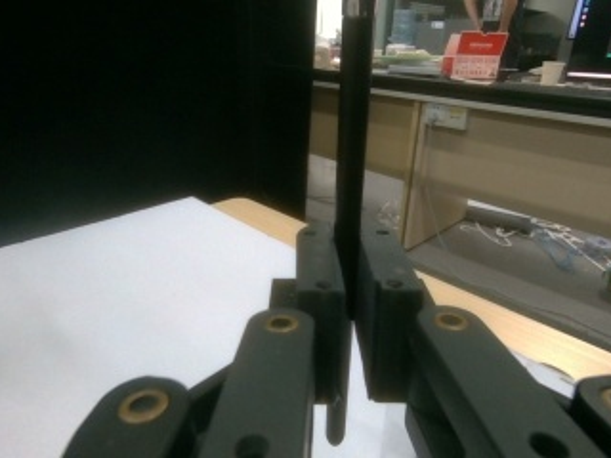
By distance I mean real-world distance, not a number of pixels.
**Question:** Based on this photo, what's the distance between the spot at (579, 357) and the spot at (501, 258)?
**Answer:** 156.6cm

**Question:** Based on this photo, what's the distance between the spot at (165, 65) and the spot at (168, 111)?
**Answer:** 11.1cm

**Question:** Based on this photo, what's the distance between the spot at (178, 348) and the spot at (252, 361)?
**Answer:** 31.7cm

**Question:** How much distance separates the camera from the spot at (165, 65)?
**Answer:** 103.5cm

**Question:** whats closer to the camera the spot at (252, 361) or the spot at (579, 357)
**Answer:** the spot at (252, 361)

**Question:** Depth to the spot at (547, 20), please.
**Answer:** 271.4cm

